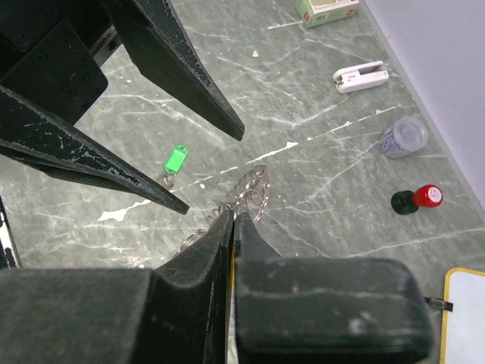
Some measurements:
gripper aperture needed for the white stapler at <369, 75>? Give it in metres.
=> 0.043
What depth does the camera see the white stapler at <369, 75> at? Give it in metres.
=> 0.537
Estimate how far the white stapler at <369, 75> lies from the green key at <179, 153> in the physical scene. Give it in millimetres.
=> 367
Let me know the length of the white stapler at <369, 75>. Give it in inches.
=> 3.9
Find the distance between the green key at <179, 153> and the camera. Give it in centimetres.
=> 45.5
